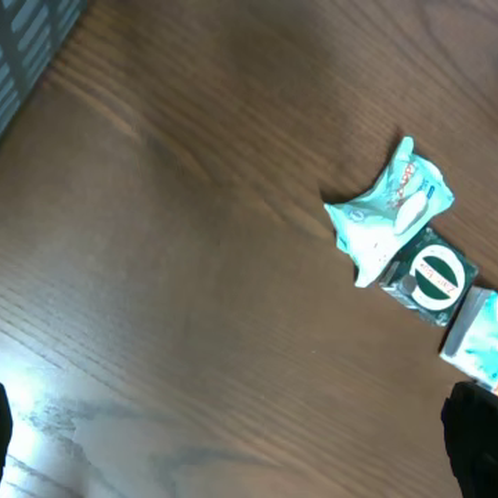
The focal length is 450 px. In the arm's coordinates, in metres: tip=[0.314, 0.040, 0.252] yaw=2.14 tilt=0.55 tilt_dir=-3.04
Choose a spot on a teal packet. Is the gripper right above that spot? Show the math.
Teal packet: pixel (381, 219)
Spot straight below the gripper: (131, 303)
Error right in the picture ≈ 0.194 m
Error up in the picture ≈ 0.068 m
Picture right, in the arm's axes = (cos(yaw), sin(yaw)) = (cos(2.14), sin(2.14)) = (-0.539, 0.842)
Picture up, in the arm's axes = (-sin(yaw), cos(yaw)) = (-0.842, -0.539)
Move = error right × picture right + error up × picture up = 0.194 × (-0.539, 0.842) + 0.068 × (-0.842, -0.539) = (-0.162, 0.127) m
Target = tip + move = (0.314, 0.040) + (-0.162, 0.127) = (0.152, 0.167) m
Length of the move = √((-0.162)² + 0.127²) = 0.206 m
Lined up (within 0.02 m)? 0.206 ≥ 0.02, so no
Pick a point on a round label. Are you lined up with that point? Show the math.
Round label: pixel (436, 267)
Spot straight below the gripper: (131, 303)
Error right in the picture ≈ 0.253 m
Error up in the picture ≈ 0.029 m
Picture right, in the arm's axes = (cos(yaw), sin(yaw)) = (cos(2.14), sin(2.14)) = (-0.539, 0.842)
Picture up, in the arm's axes = (-sin(yaw), cos(yaw)) = (-0.842, -0.539)
Move = error right × picture right + error up × picture up = 0.253 × (-0.539, 0.842) + 0.029 × (-0.842, -0.539) = (-0.161, 0.197) m
Target = tip + move = (0.314, 0.040) + (-0.161, 0.197) = (0.153, 0.237) m
Length of the move = √((-0.161)² + 0.197²) = 0.254 m
Lined up (within 0.02 m)? 0.254 ≥ 0.02, so no
